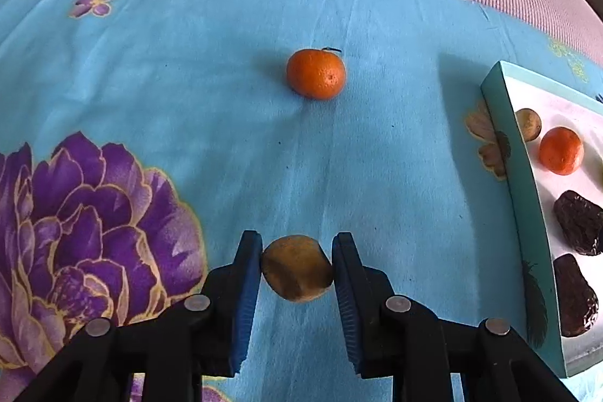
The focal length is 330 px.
[INFO] the small orange at (315,73) aperture needed: 1.4in
[INFO] the round brownish-yellow fruit at (297,271) span across: 0.9in
[INFO] the round brownish-yellow fruit at (297,271)/the blue flowered blanket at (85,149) farther from lens: the blue flowered blanket
